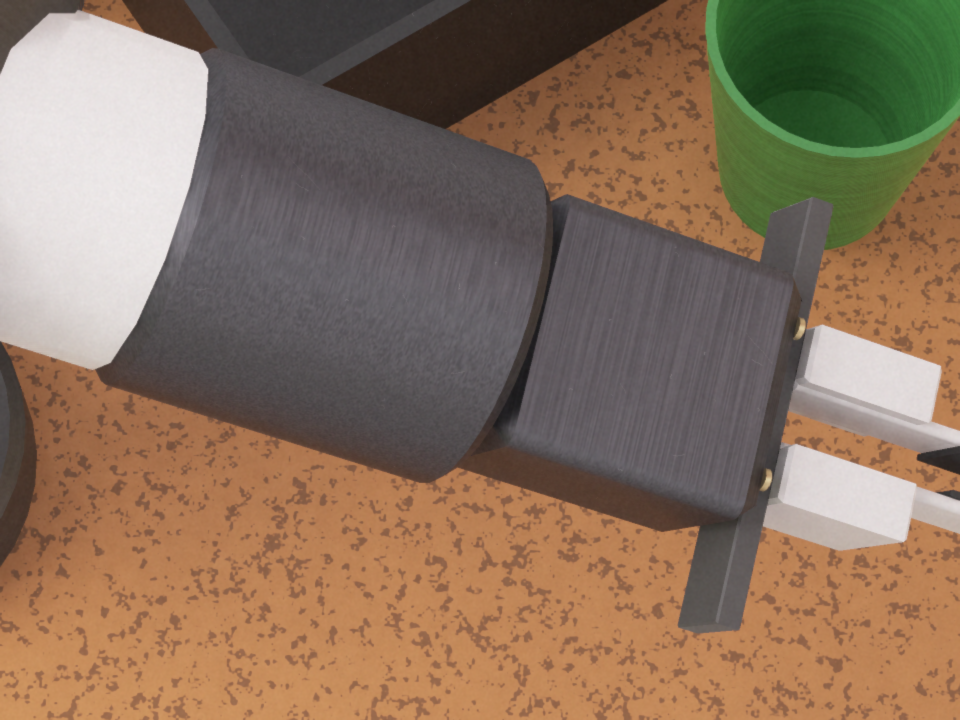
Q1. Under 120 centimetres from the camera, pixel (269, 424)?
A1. yes

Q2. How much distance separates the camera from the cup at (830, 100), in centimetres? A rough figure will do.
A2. about 92 centimetres

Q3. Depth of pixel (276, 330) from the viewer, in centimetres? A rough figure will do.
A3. about 56 centimetres

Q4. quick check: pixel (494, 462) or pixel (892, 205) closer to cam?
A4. pixel (494, 462)

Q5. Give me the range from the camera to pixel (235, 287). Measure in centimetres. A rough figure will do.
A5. about 56 centimetres

